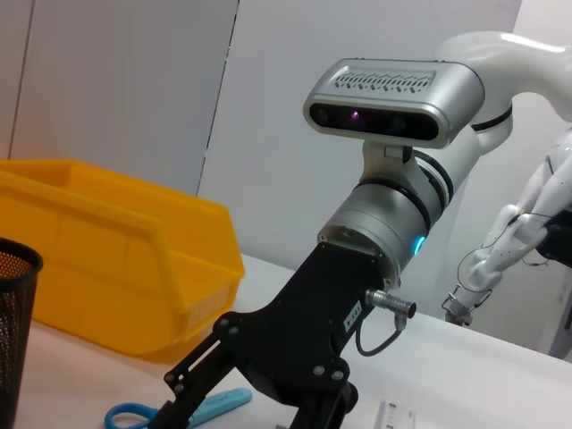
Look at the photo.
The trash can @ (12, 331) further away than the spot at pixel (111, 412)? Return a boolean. false
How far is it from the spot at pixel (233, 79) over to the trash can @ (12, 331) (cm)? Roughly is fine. ~63 centimetres
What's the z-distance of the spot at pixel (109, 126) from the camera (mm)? Depth: 632 millimetres.
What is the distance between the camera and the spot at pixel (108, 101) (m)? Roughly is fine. About 0.62 metres from the camera.
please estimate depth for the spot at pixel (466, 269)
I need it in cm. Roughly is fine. Around 188 centimetres.
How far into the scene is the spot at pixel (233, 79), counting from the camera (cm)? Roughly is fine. Approximately 86 centimetres.
